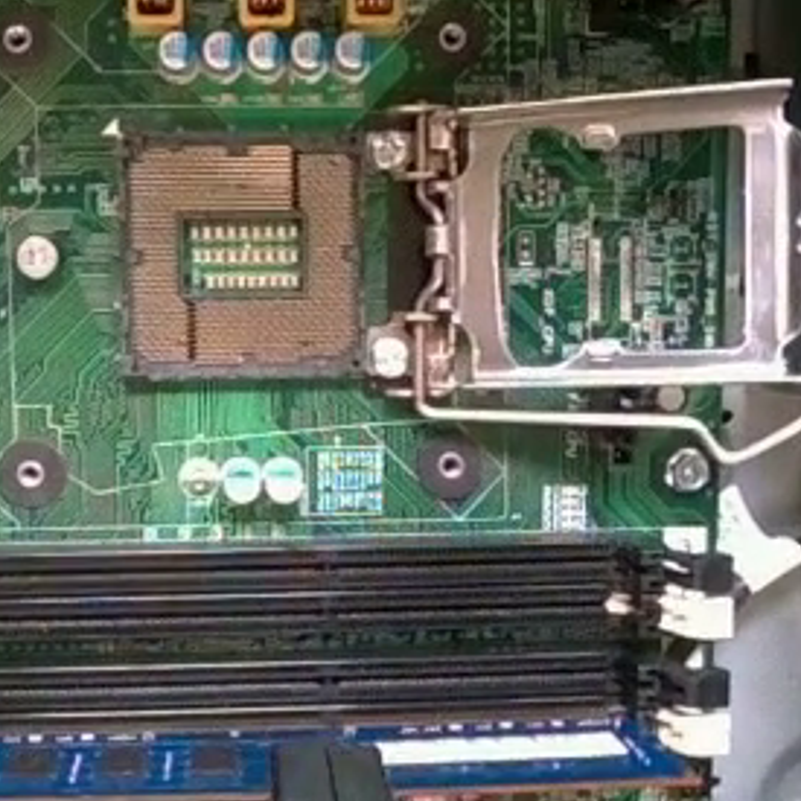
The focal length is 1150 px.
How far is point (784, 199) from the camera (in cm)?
18.0
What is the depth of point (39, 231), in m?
0.200
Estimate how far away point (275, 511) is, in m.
0.206
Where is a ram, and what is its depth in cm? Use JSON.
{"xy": [71, 767], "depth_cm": 19.0}
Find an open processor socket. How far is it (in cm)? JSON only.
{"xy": [243, 257], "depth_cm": 20.1}
